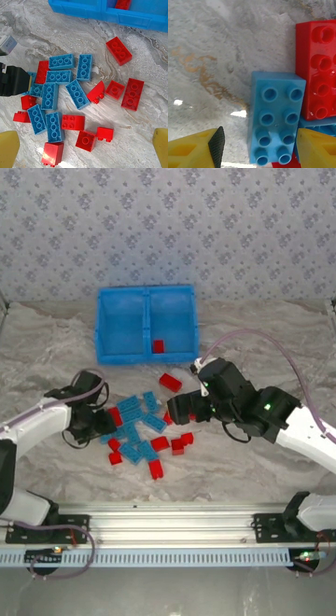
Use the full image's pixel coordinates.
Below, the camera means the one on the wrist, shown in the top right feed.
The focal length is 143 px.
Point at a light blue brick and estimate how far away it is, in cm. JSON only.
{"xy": [276, 111], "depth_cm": 8.8}
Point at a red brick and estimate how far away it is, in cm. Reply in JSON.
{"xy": [328, 68], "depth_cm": 8.5}
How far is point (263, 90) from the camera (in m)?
0.08
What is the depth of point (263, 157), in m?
0.10
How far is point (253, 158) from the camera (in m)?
0.10
